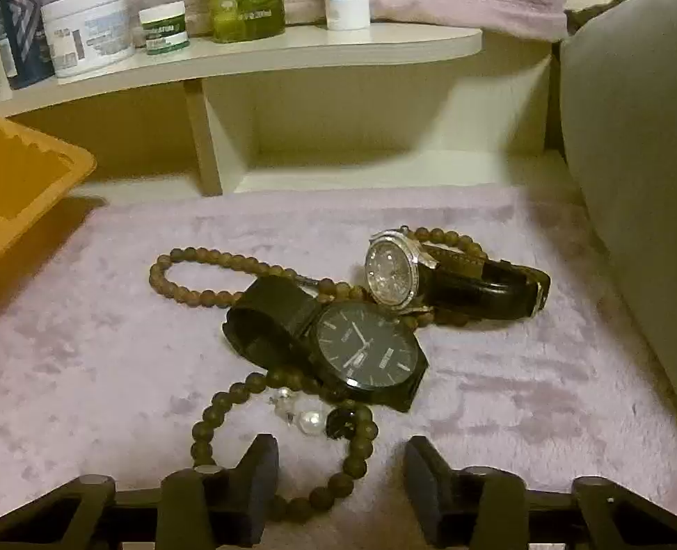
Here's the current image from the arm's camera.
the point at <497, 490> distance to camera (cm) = 8.2
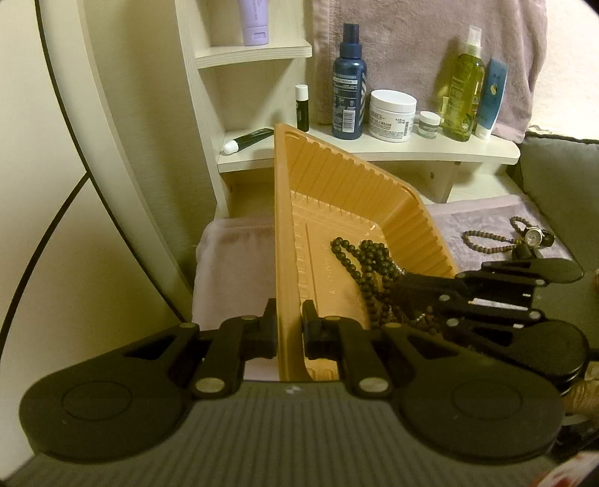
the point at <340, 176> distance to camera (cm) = 33.0
